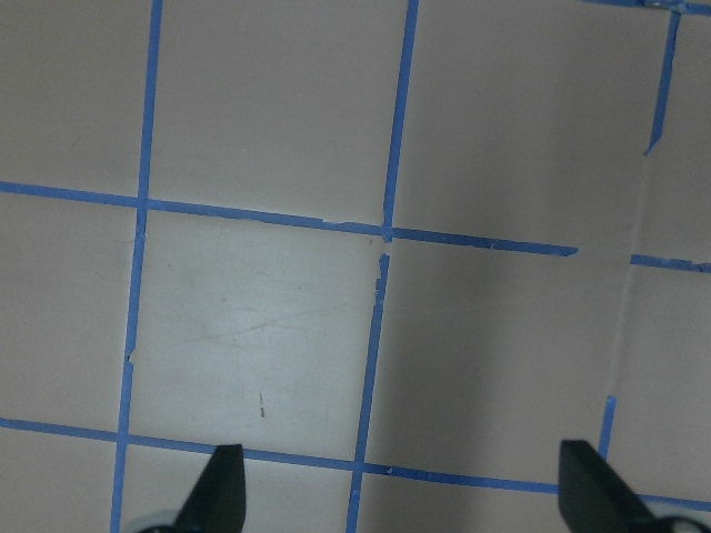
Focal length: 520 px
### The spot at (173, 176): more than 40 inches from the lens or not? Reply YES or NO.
NO.

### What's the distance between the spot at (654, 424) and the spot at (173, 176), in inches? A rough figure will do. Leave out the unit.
21

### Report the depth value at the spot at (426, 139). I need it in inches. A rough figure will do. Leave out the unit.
19

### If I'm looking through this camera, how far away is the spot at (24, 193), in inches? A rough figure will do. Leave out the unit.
20

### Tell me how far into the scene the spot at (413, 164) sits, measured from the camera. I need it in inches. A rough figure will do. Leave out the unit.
19

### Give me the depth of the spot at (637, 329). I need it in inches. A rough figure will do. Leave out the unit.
20

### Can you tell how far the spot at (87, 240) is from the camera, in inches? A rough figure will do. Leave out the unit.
20

